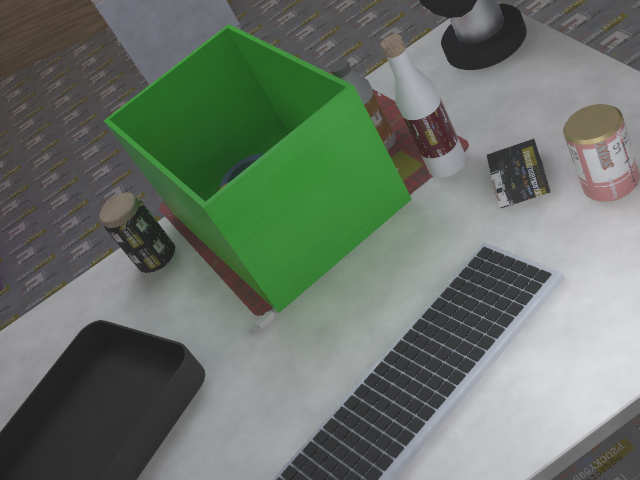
**Question:** In the actual world, the bottle at (423,112) is how far from the jar at (137,232), in m? Round it.
**Answer:** The distance is about 0.5 m.

**Question:** From where the camera sits, does the can at (601,152) lie nearer than the jar at (137,232)? Yes or no?
**Answer:** yes

**Question:** If I'm looking through this camera, how far away is the bottle at (423,112), in m? Round it.
**Answer:** I'd estimate 1.3 m.

